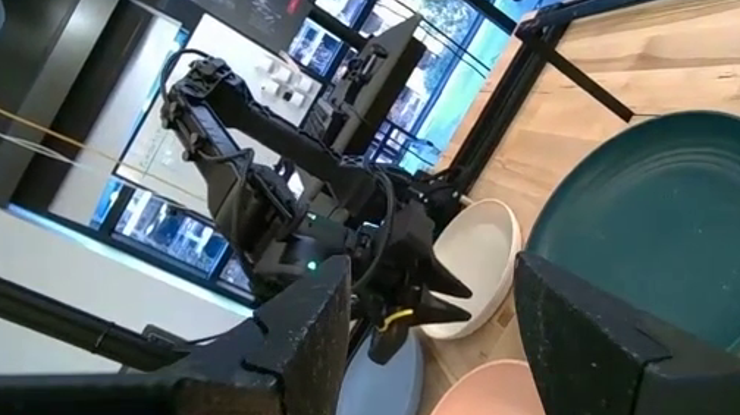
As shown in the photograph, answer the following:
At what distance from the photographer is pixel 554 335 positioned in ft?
0.273

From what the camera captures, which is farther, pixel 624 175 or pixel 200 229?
pixel 200 229

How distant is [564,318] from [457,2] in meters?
3.634

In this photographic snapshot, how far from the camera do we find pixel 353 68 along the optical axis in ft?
3.892

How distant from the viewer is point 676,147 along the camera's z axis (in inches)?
12.80

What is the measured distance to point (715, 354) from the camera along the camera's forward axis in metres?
0.061

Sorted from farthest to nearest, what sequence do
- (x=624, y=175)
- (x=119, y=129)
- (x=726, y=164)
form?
(x=119, y=129) → (x=624, y=175) → (x=726, y=164)

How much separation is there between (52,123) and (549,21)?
3.421m

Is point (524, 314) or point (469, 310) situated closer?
point (524, 314)

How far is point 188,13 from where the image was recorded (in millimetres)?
3207

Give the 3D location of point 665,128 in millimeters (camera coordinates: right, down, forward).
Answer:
(212, -57, 328)

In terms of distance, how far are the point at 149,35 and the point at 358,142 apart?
278.4cm

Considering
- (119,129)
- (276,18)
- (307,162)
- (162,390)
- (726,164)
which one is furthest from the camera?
(119,129)

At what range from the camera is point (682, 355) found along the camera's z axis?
0.061m

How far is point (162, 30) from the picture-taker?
10.470 feet

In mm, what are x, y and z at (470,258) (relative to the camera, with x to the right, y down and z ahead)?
(130, 66, 609)

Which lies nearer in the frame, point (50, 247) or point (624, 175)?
point (624, 175)

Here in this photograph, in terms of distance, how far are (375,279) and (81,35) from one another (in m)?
3.415

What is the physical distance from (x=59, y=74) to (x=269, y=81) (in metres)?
1.325

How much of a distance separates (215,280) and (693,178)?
362.4cm

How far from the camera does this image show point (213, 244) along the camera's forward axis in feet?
11.673

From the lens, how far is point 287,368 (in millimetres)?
62

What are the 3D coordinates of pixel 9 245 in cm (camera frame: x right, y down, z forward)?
(-235.0, 24.7, 317.8)
